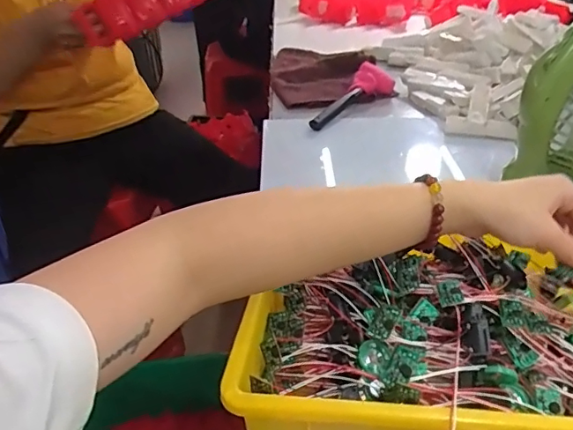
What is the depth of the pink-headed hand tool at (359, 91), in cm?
92.3
